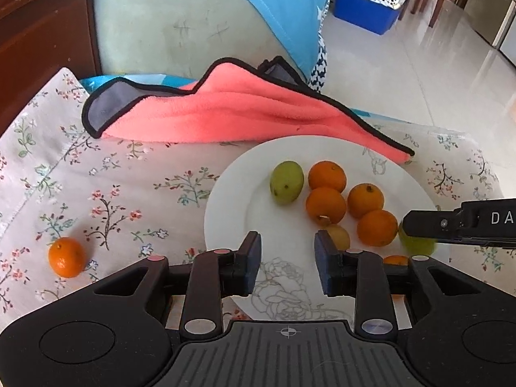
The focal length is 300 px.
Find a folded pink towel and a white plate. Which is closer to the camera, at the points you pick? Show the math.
Folded pink towel: pixel (228, 112), depth ≈ 29.2 cm
White plate: pixel (241, 197), depth ≈ 24.0 cm
Compare the depths: 24.0 < 29.2
Answer: white plate
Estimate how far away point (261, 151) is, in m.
0.275
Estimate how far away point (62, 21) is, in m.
0.253
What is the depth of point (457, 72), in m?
1.480
